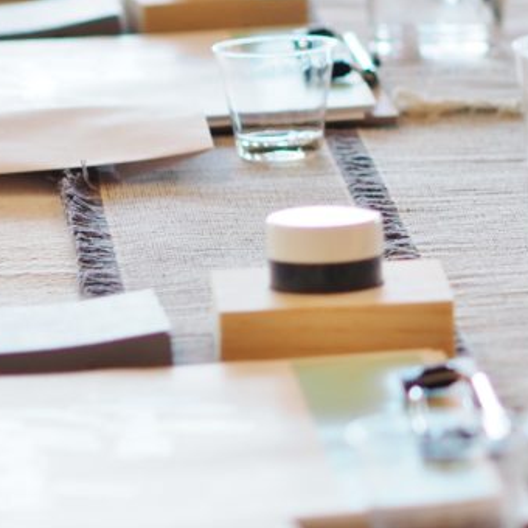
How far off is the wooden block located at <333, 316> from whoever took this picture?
Maybe 107.4 centimetres.
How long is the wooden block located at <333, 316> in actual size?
About 7.3 centimetres.
